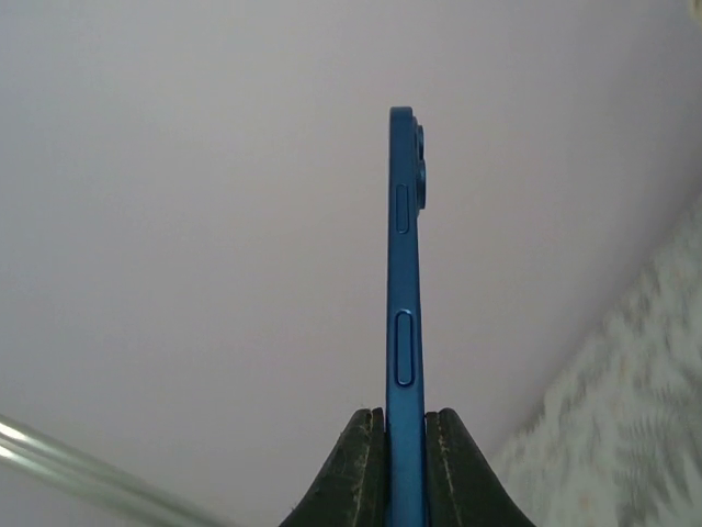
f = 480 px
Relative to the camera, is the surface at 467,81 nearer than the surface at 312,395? Yes
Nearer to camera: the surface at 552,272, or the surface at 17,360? It looks like the surface at 552,272 is nearer.
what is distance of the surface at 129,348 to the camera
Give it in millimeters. It's about 551 mm away.
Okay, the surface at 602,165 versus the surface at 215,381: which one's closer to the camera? That's the surface at 602,165.
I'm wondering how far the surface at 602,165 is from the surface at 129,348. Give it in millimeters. I'd say 542 mm.
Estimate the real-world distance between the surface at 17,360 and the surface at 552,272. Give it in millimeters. Best guess: 602 mm.
